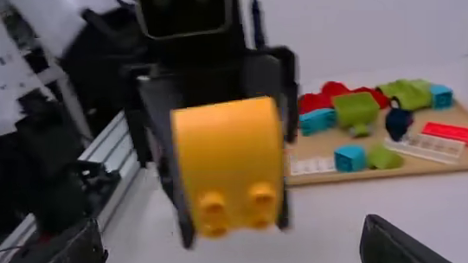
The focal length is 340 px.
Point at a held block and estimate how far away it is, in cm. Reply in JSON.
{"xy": [231, 163], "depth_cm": 10.2}
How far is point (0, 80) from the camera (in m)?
0.329
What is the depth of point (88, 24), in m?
0.255
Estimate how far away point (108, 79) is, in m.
0.265
